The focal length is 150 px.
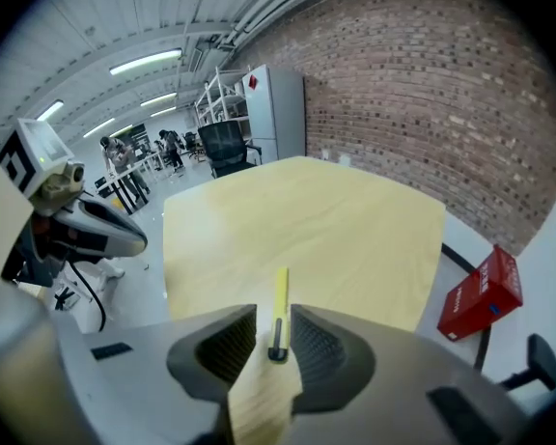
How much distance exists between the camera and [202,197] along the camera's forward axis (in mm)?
365

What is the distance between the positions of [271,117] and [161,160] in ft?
16.832

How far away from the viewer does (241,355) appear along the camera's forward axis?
2.81 inches

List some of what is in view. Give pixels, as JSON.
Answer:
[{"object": "knife", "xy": [279, 306]}]

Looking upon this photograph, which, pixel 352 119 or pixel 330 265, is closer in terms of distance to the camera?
pixel 330 265

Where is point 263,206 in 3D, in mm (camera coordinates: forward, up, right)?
(293, 33, -30)

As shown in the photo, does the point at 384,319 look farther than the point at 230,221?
No

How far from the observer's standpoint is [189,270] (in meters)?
0.174

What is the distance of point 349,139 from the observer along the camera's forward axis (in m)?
1.382

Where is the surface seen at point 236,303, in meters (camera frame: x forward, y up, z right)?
(0.135, -0.084, -0.044)

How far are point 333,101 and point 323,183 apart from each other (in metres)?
1.605

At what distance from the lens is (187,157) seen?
183.25 inches

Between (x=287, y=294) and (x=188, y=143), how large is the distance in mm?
5719

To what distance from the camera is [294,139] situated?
5.592 ft

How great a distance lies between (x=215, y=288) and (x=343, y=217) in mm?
222

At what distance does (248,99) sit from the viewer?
1494 millimetres

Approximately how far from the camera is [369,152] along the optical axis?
1275 millimetres

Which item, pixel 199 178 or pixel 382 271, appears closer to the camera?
pixel 382 271
